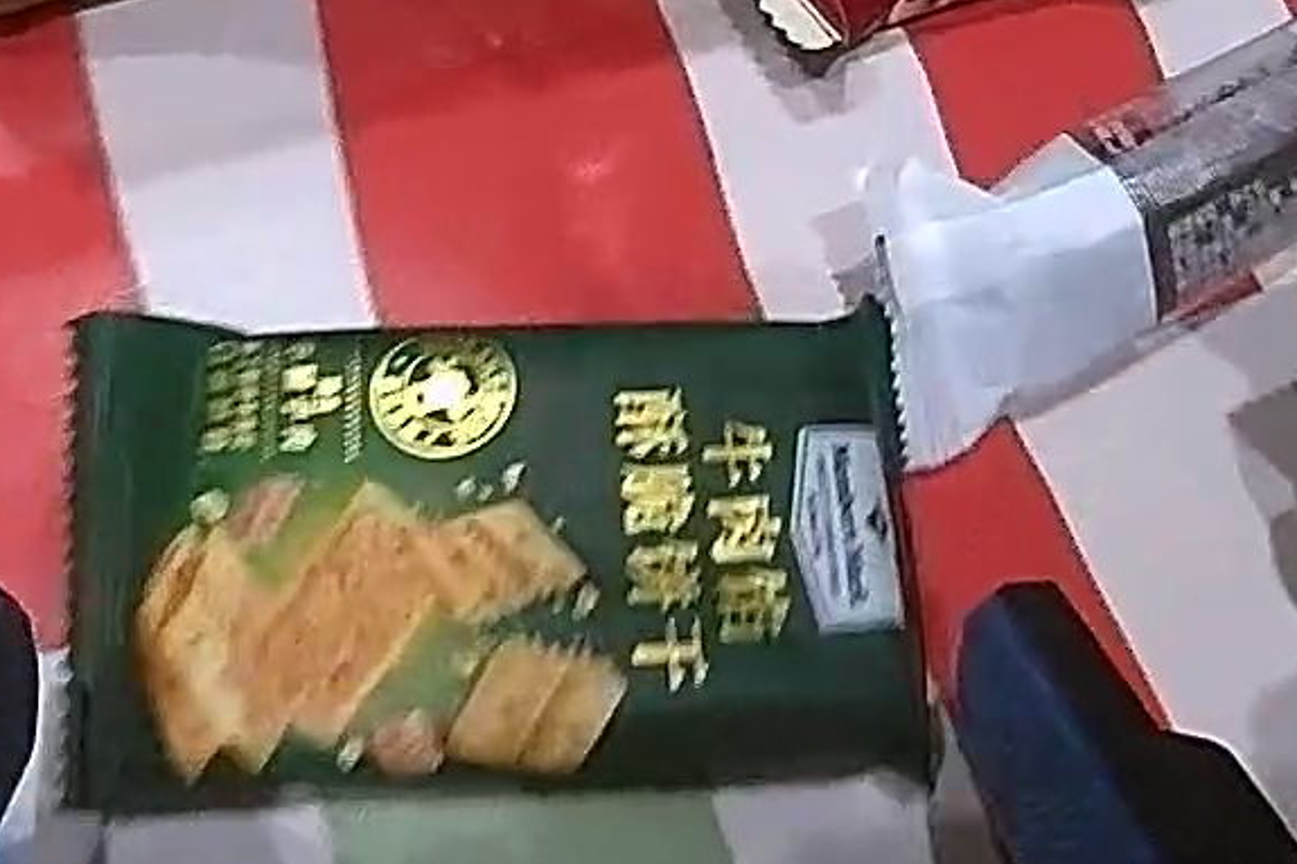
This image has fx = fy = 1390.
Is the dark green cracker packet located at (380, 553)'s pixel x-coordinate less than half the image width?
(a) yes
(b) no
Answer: a
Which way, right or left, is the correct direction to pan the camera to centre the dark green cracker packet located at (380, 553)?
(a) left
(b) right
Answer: a
